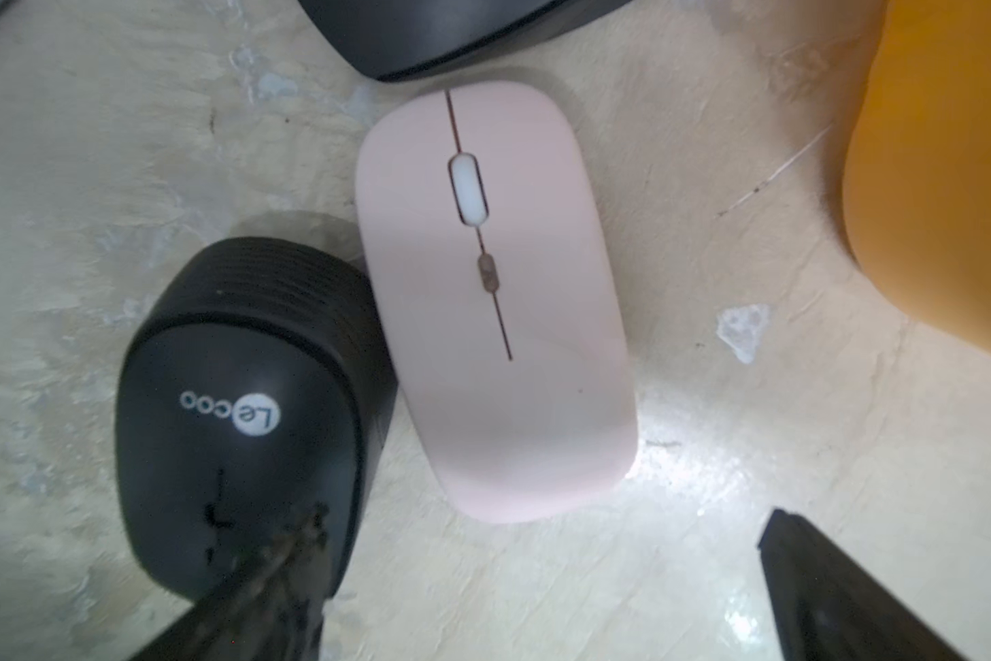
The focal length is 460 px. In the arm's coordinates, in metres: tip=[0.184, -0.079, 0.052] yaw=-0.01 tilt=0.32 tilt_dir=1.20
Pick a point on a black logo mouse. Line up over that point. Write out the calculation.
Black logo mouse: at (237, 410)
Spot straight below the gripper: (549, 477)
Offset right in the picture ≈ -0.068 m
Offset up in the picture ≈ 0.022 m
Picture right, in the arm's axes = (cos(yaw), sin(yaw)) = (cos(-0.01), sin(-0.01)) = (1.000, -0.010)
Picture up, in the arm's axes = (-sin(yaw), cos(yaw)) = (0.010, 1.000)
Move = offset right × picture right + offset up × picture up = -0.068 × (1.000, -0.010) + 0.022 × (0.010, 1.000) = (-0.068, 0.023) m
New position = tip + move = (0.184, -0.079) + (-0.068, 0.023) = (0.116, -0.056) m
Distance to move = √((-0.068)² + 0.023²) = 0.072 m
Lined up to begin with (within 0.02 m)? 0.072 ≥ 0.02, so no
